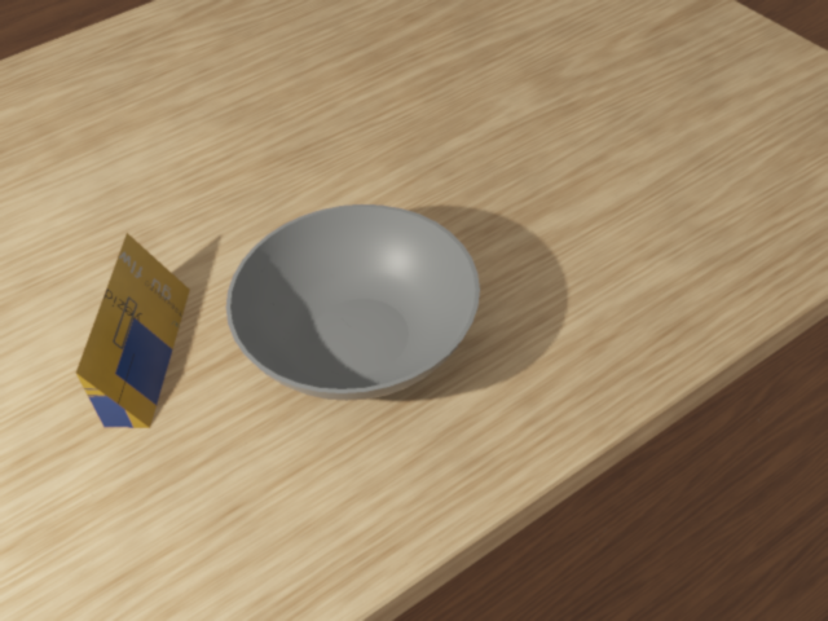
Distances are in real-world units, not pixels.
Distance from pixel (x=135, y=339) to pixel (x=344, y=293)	6.0 in
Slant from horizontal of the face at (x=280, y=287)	48 degrees
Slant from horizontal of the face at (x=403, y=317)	4 degrees
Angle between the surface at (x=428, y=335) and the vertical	57 degrees
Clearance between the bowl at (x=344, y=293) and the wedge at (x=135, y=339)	2.6 in
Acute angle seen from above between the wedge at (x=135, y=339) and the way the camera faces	7 degrees
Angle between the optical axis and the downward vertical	41 degrees
